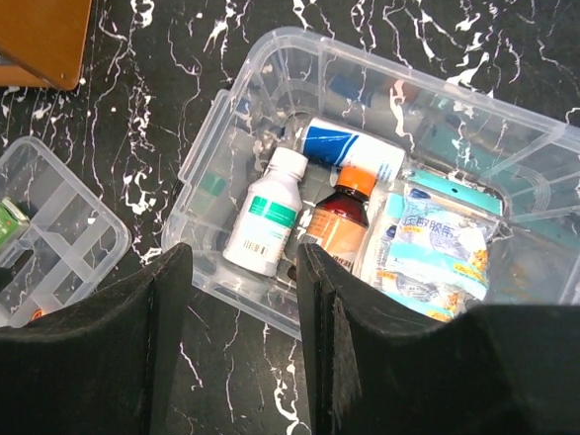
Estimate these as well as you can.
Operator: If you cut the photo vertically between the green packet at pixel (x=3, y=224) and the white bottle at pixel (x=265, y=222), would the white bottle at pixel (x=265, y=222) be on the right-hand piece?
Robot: yes
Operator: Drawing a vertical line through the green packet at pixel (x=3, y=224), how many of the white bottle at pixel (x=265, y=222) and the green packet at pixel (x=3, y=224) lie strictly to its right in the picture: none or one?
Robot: one
